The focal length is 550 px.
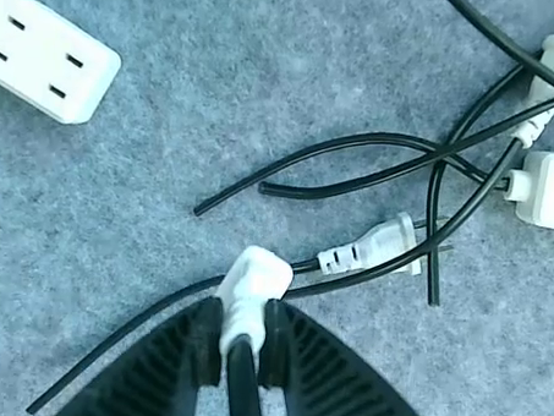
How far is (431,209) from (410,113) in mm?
38

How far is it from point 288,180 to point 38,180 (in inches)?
3.74

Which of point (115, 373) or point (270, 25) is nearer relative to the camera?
point (115, 373)

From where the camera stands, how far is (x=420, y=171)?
215 mm

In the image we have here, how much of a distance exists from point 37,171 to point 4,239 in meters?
0.030

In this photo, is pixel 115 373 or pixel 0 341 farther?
pixel 0 341

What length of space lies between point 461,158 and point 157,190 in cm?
11.7

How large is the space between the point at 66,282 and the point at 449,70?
6.67 inches

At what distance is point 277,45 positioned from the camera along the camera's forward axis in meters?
0.205

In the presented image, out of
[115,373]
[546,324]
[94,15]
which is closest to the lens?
[115,373]

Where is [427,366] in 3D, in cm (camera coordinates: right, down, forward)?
(6.4, 6.7, 23.2)

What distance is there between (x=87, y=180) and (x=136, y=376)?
129 millimetres

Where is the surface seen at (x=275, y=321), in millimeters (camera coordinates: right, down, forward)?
(0, 25, 120)

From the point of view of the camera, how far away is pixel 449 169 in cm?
21.6

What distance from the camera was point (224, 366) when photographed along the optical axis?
0.115m

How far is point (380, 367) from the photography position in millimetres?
232

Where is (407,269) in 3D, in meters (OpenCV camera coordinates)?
(0.052, 0.024, 0.217)

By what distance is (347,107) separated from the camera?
21.0 cm

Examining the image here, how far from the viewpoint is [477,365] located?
0.762ft

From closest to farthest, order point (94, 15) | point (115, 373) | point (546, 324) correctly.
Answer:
1. point (115, 373)
2. point (94, 15)
3. point (546, 324)

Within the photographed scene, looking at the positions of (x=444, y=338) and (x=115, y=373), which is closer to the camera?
(x=115, y=373)

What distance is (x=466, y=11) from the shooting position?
0.193 m

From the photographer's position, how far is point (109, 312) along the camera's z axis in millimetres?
222
